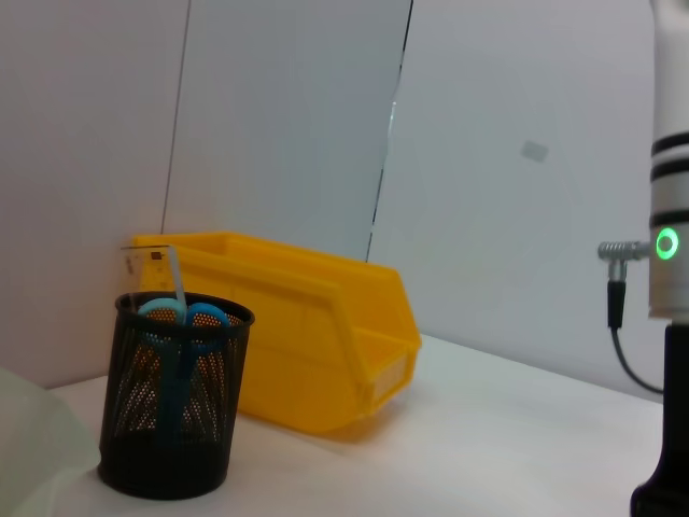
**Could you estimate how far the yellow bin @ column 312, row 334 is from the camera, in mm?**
479 millimetres from the camera.

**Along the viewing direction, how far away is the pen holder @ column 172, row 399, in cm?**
37.2 centimetres or so.

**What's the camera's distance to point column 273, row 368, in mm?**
Roughly 498 millimetres from the viewpoint.

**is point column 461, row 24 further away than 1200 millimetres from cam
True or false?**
false

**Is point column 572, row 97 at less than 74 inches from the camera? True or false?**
true

